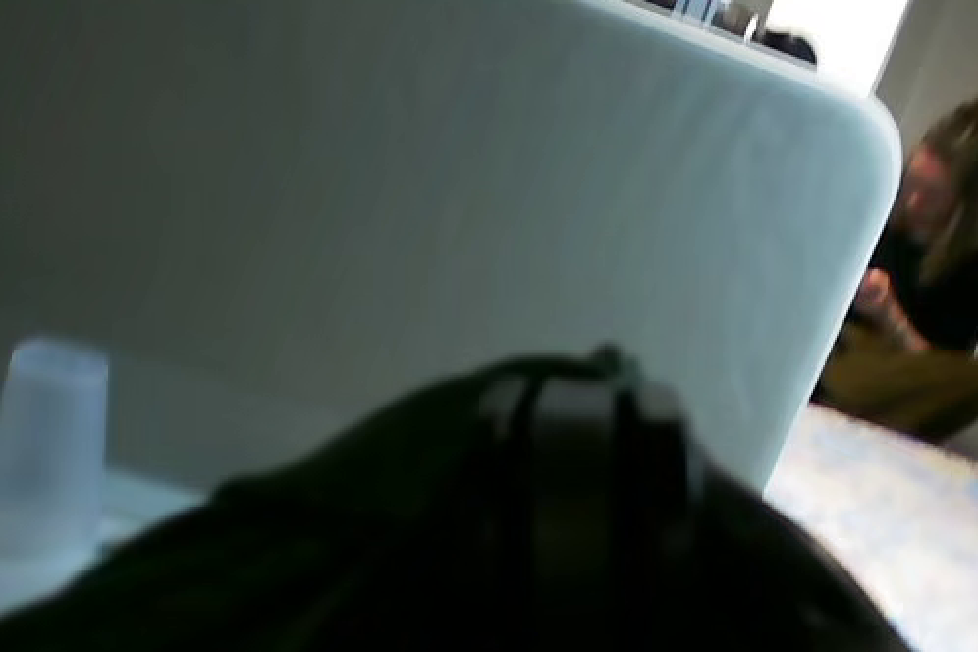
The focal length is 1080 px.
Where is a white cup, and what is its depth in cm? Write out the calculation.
Position in the image: (32, 521)
Endpoints: (27, 554), (77, 344)
Size in the image = √((77 − 27)² + (554 − 344)²) = 216 px
Physical size ≈ 14.4 cm
Depth = focal length × physical size ÷ size in the image = 1080 × 14.4 ÷ 216 = 72.0 cm
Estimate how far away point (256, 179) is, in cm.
75.8
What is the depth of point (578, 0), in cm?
70.7
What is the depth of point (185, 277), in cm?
78.9
